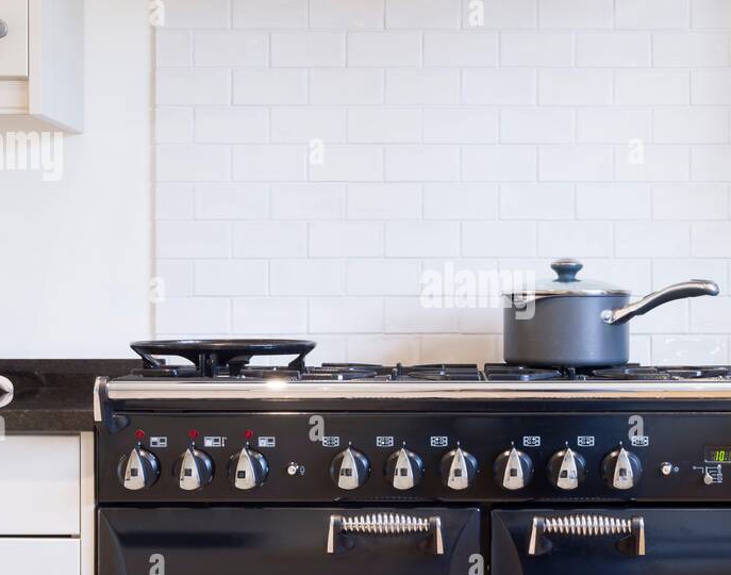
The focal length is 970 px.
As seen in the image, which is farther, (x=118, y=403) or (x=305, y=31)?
(x=305, y=31)

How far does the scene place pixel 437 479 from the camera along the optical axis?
63.4 inches

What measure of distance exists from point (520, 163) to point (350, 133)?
0.40 metres

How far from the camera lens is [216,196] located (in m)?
2.32

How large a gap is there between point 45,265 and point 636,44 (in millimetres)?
1481

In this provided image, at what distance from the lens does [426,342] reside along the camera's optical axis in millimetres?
2251

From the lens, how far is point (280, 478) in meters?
1.64

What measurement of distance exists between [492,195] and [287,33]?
603 millimetres

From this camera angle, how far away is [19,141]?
2.41m

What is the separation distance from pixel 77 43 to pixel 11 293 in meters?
0.60

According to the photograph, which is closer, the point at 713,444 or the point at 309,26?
the point at 713,444

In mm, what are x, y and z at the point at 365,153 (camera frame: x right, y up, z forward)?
(4, 310, 2286)

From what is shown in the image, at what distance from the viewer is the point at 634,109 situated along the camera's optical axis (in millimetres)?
2222

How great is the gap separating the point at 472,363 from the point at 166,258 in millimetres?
754

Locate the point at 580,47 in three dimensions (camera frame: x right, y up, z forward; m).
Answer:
(0.50, 0.56, 2.24)

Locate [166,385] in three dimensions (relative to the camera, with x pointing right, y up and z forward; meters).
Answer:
(-0.33, -0.17, 1.67)

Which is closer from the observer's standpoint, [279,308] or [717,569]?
[717,569]

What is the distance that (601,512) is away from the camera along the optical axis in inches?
61.9

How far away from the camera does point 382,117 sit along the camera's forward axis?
2.29 m

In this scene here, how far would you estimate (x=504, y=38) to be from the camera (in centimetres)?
226

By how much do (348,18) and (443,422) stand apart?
43.3 inches
